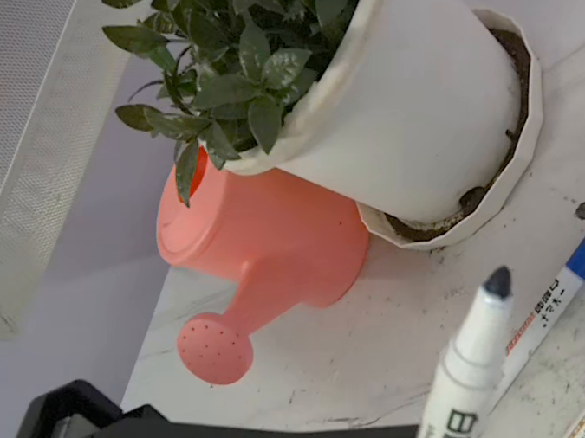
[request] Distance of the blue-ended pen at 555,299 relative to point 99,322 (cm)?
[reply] 58.7 centimetres or so.
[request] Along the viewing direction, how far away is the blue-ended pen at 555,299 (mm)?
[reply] That's 282 millimetres.
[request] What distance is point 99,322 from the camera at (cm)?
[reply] It's about 75.4 centimetres away.
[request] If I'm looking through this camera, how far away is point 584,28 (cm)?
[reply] Close to 33.9 centimetres.
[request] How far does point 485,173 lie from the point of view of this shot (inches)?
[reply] It's 13.8 inches away.
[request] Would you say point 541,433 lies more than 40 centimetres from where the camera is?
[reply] No
